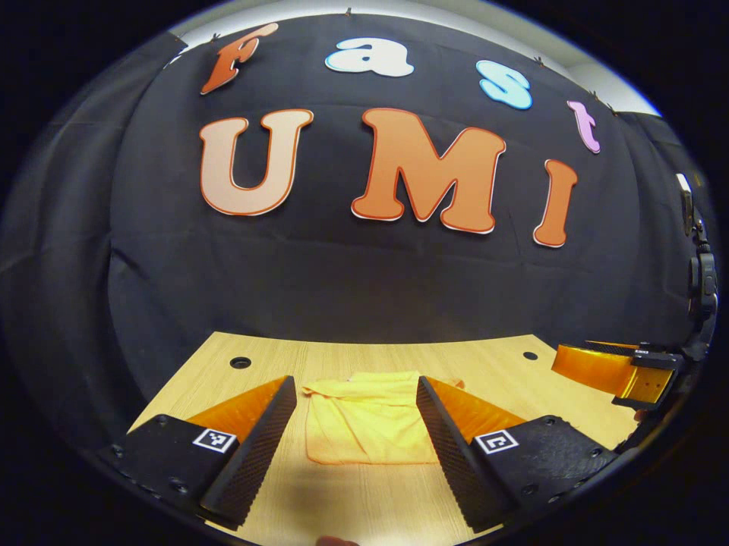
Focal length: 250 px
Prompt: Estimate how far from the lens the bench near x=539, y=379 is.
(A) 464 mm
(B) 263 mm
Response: A

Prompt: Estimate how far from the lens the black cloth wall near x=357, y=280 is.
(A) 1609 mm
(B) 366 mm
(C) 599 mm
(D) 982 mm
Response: C

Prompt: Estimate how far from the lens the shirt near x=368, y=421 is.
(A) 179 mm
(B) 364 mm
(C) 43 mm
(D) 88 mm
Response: B

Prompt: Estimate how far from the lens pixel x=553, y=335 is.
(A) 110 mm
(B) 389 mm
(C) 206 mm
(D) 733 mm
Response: D

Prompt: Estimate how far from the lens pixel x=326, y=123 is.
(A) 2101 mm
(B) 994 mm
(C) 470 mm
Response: C

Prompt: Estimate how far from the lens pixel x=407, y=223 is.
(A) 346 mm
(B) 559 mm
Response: B

